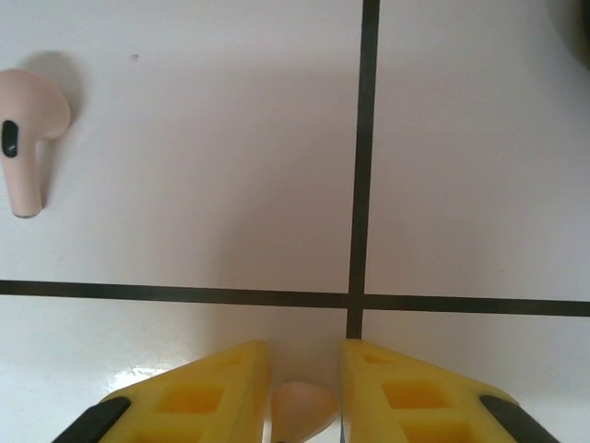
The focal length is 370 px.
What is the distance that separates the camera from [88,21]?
84mm

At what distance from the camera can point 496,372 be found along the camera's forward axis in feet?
0.307

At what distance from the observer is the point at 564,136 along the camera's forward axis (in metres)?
0.086

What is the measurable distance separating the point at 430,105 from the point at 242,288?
0.063 metres

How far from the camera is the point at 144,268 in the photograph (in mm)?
92

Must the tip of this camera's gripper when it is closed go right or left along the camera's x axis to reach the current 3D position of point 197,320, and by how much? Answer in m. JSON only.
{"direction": "left", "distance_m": 0.027}

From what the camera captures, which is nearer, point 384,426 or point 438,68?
point 384,426

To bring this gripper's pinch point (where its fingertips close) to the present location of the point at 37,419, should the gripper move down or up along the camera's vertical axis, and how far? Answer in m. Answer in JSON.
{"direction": "down", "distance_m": 0.018}

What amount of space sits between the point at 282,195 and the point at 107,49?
5.4cm

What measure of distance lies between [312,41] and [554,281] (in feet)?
0.273

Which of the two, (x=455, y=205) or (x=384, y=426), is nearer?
(x=384, y=426)

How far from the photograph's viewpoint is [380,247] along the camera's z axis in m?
0.090

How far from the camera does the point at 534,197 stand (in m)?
0.088

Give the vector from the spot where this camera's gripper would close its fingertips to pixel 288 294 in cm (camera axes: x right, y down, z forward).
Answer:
(-0.4, -1.7, -0.1)

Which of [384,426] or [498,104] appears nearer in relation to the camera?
[384,426]

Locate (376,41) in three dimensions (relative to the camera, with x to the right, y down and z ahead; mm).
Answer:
(19, -43, 84)

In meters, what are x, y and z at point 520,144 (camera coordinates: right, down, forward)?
(0.054, -0.019, 0.086)

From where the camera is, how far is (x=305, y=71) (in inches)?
3.34

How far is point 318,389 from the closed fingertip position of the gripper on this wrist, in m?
0.009

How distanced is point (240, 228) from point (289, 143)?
0.94 inches

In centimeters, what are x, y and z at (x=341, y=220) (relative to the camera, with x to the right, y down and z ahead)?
(1.1, -0.1, 8.9)

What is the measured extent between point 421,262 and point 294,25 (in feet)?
0.210

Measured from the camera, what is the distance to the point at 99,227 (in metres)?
0.091

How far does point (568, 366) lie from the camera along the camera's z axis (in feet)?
0.305
